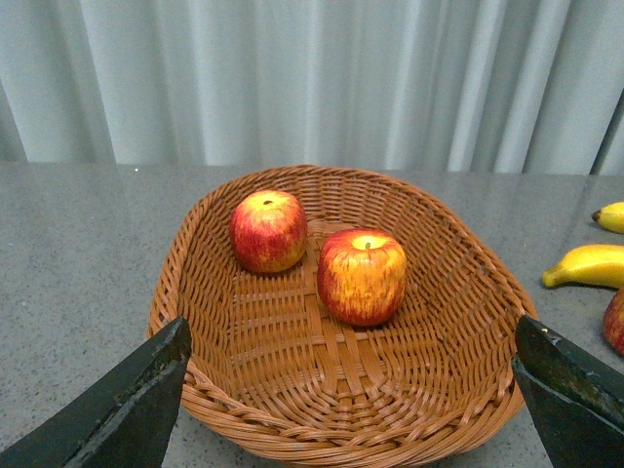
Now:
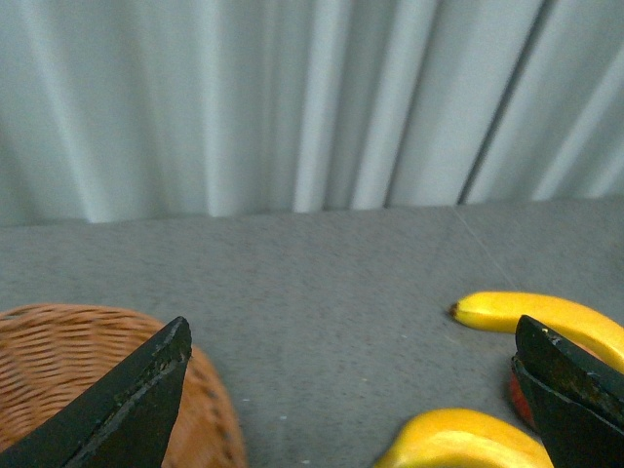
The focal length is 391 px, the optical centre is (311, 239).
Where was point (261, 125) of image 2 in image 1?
[430, 98]
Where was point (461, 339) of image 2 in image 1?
[606, 236]
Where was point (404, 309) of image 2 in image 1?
[551, 218]
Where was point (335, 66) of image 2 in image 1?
[492, 47]
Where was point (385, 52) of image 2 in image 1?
[530, 38]
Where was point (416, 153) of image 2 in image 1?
[553, 124]
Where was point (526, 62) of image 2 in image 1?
out of view
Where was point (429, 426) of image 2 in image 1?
[586, 249]
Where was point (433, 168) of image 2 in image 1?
[569, 135]
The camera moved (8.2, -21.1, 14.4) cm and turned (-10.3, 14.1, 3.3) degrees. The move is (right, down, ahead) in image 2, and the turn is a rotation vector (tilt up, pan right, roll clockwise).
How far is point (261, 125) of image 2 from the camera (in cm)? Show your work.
In image 1: (430, 98)
Lens distortion: small
With the camera's turn undone = (430, 98) rotated by (10.3, -14.1, -3.3) degrees = (325, 16)
Shift in y = 16 - 125 = -109 px
Pixels from centre = 16 - 239 = -223 px
Depth = (focal length × move down - pixels from centre × move ahead) / shift = (391 × (-21.1) - (-223) × 14.4) / (-109) = (-8250.1 - (-3211.2)) / (-109) = -5038.9 / (-109) = 46.2 cm
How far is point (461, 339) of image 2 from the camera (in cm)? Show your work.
In image 1: (606, 236)
Lens distortion: small
With the camera's turn undone = (606, 236) rotated by (10.3, -14.1, -3.3) degrees = (478, 157)
Shift in y = 157 - 339 = -182 px
Pixels from centre = 157 - 239 = -82 px
Depth = (focal length × move down - pixels from centre × move ahead) / shift = (391 × (-21.1) - (-82) × 14.4) / (-182) = (-8250.1 - (-1180.8)) / (-182) = -7069.3 / (-182) = 38.8 cm
